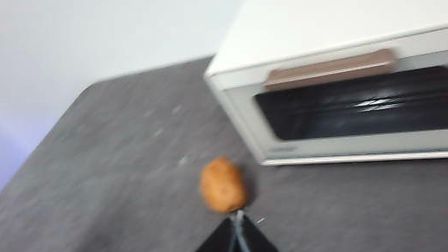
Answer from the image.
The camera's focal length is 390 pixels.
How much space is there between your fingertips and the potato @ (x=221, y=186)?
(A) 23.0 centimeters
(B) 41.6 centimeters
B
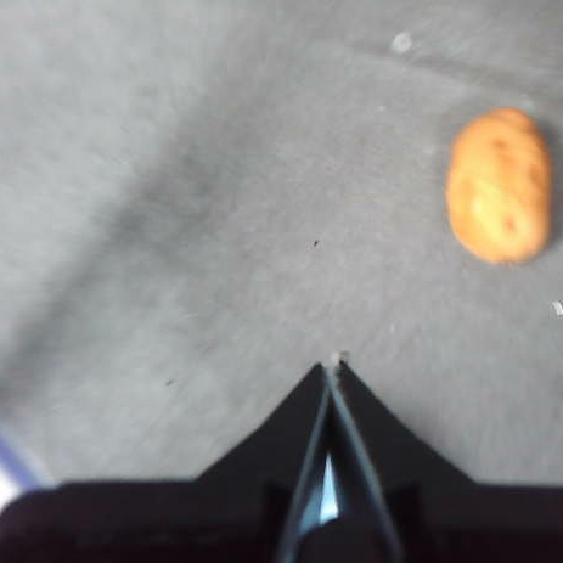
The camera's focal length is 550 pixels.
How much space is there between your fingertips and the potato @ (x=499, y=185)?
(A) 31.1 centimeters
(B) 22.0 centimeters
B
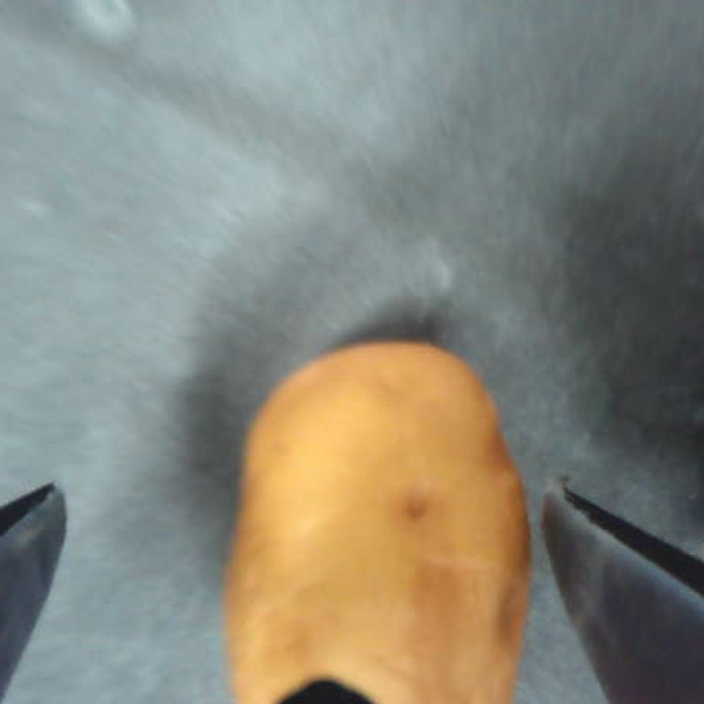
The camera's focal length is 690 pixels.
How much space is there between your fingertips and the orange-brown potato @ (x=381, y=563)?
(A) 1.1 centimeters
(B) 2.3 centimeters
B
